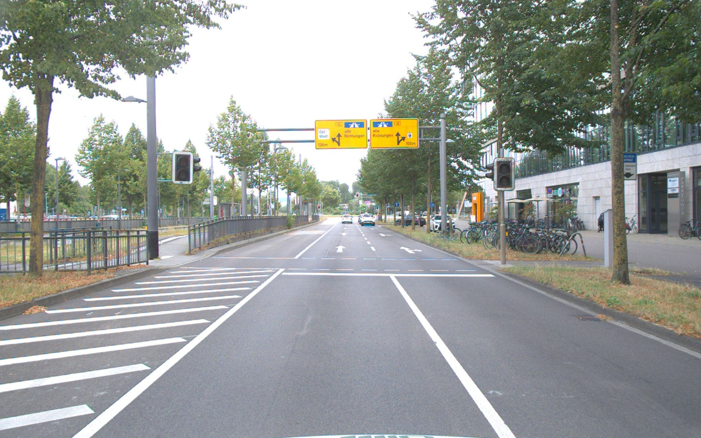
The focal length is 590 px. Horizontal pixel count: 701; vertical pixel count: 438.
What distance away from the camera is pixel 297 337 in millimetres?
7436

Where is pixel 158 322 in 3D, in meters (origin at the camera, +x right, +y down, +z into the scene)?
(-2.71, 1.40, 8.44)

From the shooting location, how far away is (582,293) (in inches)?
426

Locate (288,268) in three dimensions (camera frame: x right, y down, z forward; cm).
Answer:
(-175, 133, 1670)

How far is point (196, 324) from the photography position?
27.1 feet

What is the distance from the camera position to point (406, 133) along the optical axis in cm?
3648

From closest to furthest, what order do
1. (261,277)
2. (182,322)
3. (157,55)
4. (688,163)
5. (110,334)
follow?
(110,334) < (182,322) < (157,55) < (261,277) < (688,163)

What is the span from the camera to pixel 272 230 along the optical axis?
42.6 metres

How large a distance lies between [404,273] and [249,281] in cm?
421

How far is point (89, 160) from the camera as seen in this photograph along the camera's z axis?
4282 centimetres

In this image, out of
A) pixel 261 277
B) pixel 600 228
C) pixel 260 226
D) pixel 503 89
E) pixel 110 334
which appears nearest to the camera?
pixel 110 334

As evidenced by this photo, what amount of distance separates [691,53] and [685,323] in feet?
17.6

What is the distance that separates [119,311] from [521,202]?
61.4 metres

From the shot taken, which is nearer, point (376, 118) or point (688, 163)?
point (688, 163)

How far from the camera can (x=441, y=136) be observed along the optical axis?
3660 cm

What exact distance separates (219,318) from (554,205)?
49.8 metres

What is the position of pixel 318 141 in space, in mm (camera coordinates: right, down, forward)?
(-1953, -4540, 36463)

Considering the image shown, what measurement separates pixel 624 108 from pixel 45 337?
13.6m

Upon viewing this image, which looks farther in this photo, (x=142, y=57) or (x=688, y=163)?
(x=688, y=163)

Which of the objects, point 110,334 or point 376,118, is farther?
point 376,118

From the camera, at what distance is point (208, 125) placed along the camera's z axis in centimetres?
3194

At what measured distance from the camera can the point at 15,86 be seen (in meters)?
10.8

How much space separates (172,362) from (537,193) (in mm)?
56080
